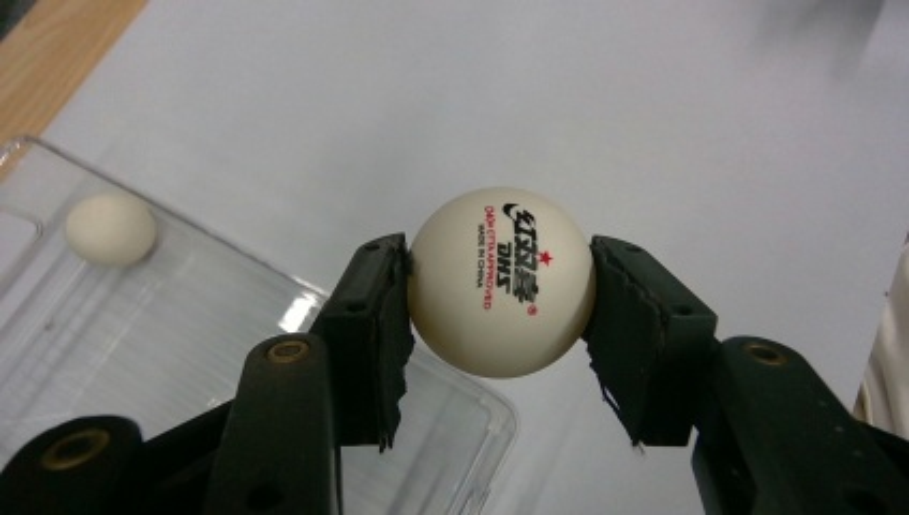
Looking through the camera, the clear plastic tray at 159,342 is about 25.8 cm away.
